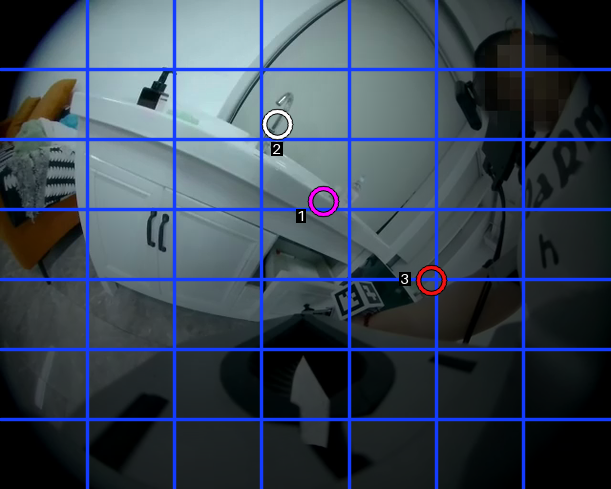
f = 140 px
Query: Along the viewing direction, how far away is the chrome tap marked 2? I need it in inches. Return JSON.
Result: {"value_in": 19.6}
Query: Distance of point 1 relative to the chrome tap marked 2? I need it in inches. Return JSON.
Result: {"value_in": 19.2}
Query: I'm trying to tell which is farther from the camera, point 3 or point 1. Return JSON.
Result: {"value": "point 3"}
